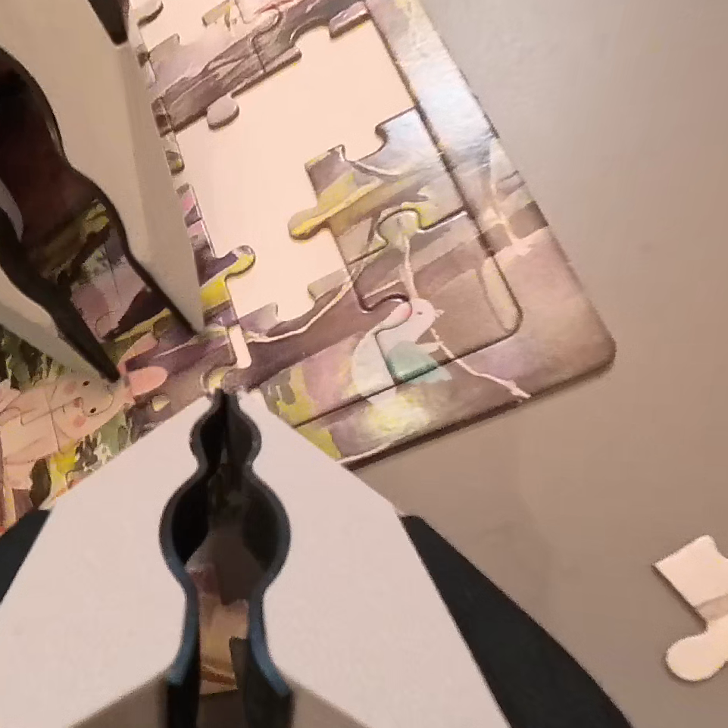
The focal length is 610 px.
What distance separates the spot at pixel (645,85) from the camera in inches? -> 6.6 inches
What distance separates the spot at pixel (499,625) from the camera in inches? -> 3.1 inches
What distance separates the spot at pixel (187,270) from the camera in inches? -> 6.1 inches
